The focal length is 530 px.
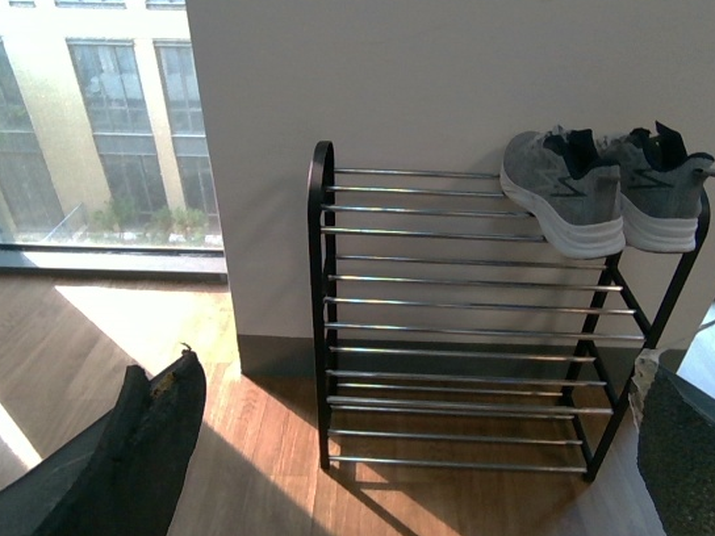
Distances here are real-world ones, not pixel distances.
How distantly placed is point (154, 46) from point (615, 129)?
942 millimetres

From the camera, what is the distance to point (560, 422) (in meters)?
0.930

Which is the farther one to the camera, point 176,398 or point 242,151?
point 242,151

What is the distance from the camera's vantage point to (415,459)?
35.07 inches

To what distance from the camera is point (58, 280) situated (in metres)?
1.346

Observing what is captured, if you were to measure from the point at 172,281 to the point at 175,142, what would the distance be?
1.124 ft

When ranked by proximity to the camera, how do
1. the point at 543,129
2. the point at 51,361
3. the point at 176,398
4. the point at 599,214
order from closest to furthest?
the point at 176,398, the point at 599,214, the point at 543,129, the point at 51,361

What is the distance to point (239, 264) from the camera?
0.946m

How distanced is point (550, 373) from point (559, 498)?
0.242 metres

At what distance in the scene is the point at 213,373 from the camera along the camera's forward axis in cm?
105.0

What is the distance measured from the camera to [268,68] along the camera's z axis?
711 millimetres

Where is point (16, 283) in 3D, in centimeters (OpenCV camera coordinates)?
(-86.9, 3.8, 134.1)

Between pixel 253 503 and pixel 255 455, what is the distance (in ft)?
0.271

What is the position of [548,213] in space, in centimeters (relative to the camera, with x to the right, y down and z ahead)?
(22.4, -6.4, 61.0)

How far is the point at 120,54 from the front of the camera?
114.6 cm

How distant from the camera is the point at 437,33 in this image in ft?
2.184

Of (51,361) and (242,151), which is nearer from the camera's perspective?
(242,151)

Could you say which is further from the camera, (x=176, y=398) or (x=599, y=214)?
(x=599, y=214)

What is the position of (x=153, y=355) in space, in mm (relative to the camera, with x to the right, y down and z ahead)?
(-428, 183, 1105)

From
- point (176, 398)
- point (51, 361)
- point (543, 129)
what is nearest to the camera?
point (176, 398)

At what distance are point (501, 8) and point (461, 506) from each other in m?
0.733

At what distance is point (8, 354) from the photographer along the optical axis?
113.1cm

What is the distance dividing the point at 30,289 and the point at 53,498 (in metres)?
1.472
